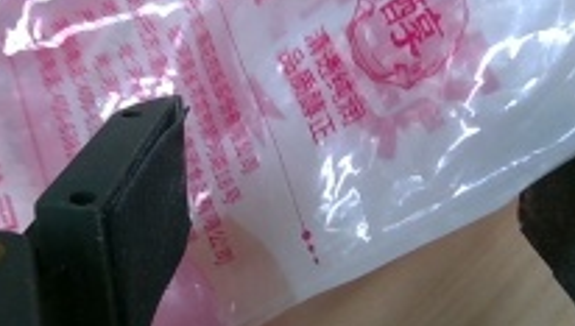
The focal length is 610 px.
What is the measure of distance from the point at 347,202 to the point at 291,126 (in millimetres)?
18

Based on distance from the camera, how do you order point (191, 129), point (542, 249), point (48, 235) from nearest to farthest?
point (48, 235) < point (542, 249) < point (191, 129)

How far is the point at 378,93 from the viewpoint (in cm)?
9.9

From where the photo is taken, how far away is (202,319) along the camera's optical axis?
105mm

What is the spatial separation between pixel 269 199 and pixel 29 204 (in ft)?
0.16

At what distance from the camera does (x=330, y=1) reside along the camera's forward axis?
110 mm

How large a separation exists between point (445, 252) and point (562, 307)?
0.080ft

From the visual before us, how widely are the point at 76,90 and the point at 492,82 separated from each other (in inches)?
3.14

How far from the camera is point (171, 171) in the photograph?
0.09m

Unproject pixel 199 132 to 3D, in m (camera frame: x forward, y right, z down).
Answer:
(0.116, -0.016, -0.006)

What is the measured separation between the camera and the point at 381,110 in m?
0.10

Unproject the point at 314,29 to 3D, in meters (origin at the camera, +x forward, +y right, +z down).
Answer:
(0.109, 0.005, -0.024)

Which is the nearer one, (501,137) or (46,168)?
(501,137)

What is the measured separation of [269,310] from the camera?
9.7 cm

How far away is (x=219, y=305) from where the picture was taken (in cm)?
10.4

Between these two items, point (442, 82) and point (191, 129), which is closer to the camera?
point (442, 82)

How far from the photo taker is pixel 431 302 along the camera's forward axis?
120 millimetres

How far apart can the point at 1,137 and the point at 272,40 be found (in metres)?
0.06

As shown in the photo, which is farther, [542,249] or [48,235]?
[542,249]

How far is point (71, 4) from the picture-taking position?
125 millimetres

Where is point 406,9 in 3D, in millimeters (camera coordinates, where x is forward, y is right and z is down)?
(101, 20, -26)

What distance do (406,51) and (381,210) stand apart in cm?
2.7

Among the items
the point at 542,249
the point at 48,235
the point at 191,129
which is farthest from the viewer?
the point at 191,129
